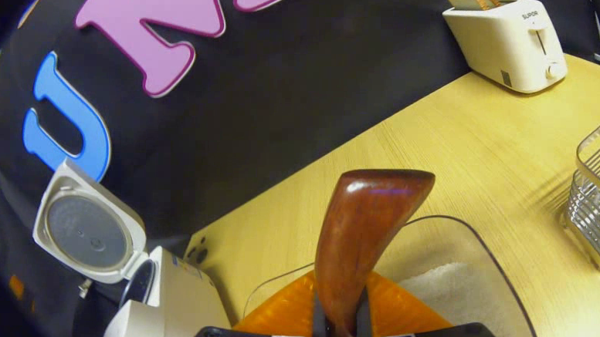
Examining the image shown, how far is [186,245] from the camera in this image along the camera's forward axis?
2.350 feet

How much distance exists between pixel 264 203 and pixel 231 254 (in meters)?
0.159

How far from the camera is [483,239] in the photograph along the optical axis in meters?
0.190

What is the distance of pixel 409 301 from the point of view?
0.090m

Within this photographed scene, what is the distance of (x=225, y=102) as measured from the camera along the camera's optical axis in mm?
402

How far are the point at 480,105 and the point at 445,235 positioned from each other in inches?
10.88

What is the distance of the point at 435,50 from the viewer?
1.228 feet

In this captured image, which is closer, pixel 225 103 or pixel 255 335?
pixel 255 335

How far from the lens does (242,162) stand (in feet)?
1.697

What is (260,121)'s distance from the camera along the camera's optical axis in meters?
0.448

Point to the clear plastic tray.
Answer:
(501, 312)

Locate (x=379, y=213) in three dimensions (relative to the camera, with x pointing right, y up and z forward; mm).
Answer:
(25, -16, 75)

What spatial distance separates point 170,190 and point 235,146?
21.9 centimetres

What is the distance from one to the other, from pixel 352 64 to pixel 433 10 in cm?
20.4

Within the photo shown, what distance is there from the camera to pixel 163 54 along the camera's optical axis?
30.3cm

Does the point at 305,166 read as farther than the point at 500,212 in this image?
Yes

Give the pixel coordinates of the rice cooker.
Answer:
[161, 325]

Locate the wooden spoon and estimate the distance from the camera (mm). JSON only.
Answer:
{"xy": [362, 228], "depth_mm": 78}

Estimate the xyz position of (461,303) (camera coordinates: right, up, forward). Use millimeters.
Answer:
(132, -134, 148)

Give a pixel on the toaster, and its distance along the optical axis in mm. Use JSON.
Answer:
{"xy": [509, 39], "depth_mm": 197}

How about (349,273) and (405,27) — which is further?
(405,27)
